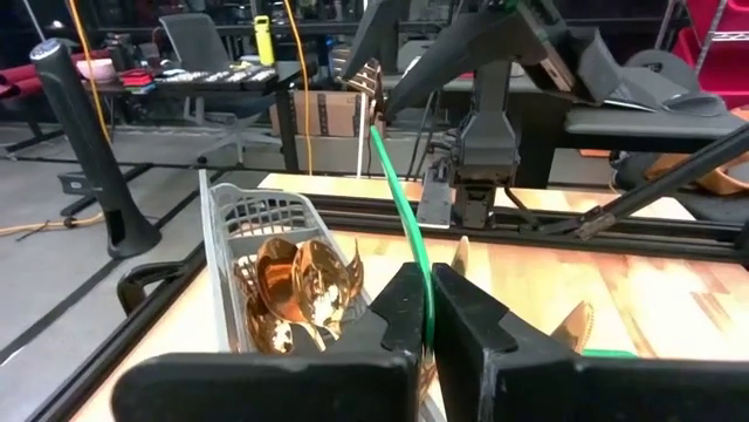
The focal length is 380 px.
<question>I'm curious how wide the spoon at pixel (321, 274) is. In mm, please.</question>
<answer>roughly 40 mm</answer>
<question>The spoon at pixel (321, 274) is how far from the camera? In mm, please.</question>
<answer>roughly 271 mm</answer>
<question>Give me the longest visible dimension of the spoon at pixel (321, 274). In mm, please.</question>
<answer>roughly 59 mm</answer>
